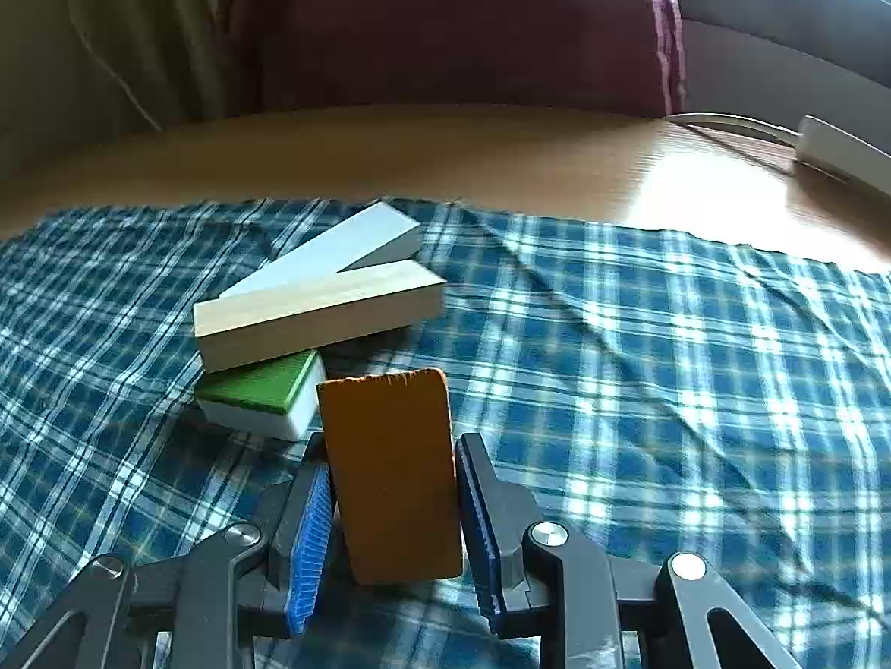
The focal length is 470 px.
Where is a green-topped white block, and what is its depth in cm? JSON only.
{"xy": [266, 395], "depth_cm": 14.5}
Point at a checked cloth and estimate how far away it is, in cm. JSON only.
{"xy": [664, 383], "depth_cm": 14.3}
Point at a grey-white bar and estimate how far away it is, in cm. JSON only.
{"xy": [334, 250], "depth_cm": 20.1}
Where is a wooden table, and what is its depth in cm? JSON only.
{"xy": [474, 156], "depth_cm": 27.6}
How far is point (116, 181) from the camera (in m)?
0.369
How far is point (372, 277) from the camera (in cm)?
16.9
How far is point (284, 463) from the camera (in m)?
0.147
